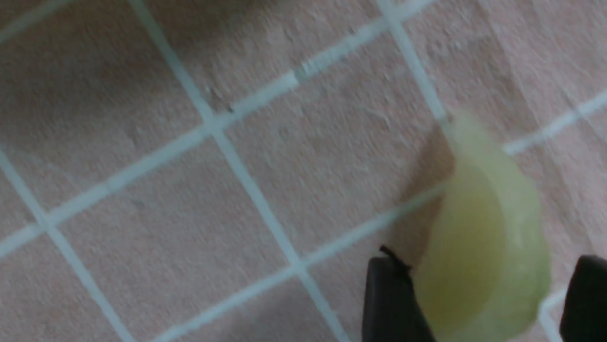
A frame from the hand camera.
The estimated distance from pixel 603,1 to the green dumpling at pixel 478,277 is 70 millimeters.
Measured in 3D, the distance from pixel 386,226 to pixel 577,103 is 54 millimeters.
Going straight from pixel 308,205 to pixel 577,176 covers 66 millimeters.
